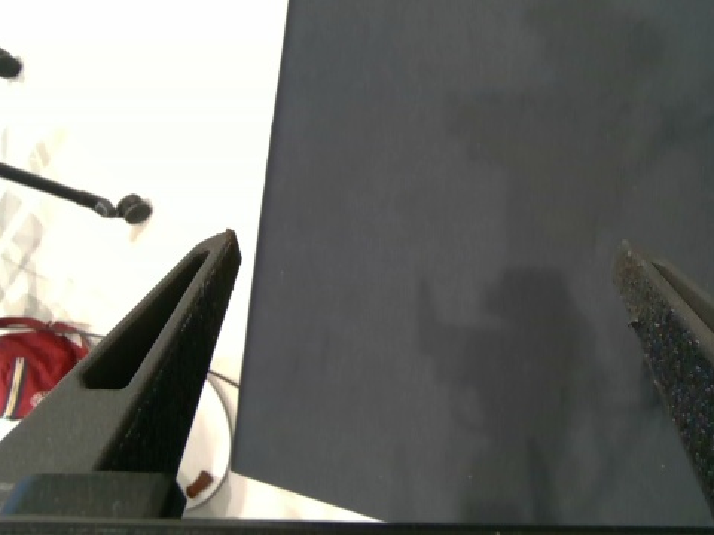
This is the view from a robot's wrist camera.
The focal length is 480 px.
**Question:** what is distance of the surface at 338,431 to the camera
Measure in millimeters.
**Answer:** About 428 mm from the camera.

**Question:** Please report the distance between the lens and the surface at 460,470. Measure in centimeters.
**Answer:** Estimated at 39.1 cm.

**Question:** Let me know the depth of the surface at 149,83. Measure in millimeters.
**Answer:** It's about 1441 mm away.

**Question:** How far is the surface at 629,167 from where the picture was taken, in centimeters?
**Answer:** It's about 34.2 cm away.

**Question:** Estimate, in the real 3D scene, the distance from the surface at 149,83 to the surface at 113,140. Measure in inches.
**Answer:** About 8.1 in, straight-line.

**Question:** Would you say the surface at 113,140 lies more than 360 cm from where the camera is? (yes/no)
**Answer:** No.

